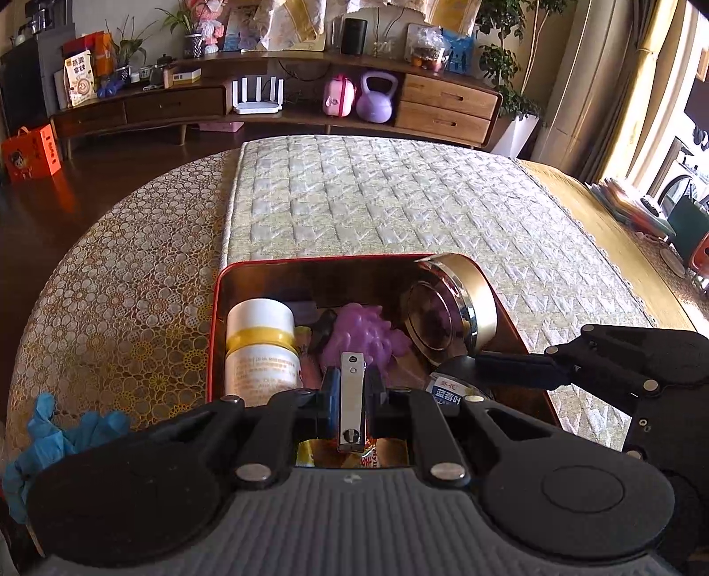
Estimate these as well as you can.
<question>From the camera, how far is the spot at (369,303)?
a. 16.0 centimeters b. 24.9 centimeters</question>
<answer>b</answer>
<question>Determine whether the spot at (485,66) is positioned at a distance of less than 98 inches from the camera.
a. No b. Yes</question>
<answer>b</answer>
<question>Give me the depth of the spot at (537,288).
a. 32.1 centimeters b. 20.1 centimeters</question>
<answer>a</answer>
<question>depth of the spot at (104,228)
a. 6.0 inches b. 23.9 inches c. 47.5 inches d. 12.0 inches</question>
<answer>d</answer>
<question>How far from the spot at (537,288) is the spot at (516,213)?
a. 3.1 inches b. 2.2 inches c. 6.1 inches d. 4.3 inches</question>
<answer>c</answer>
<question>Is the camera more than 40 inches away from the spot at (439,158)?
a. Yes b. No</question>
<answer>b</answer>
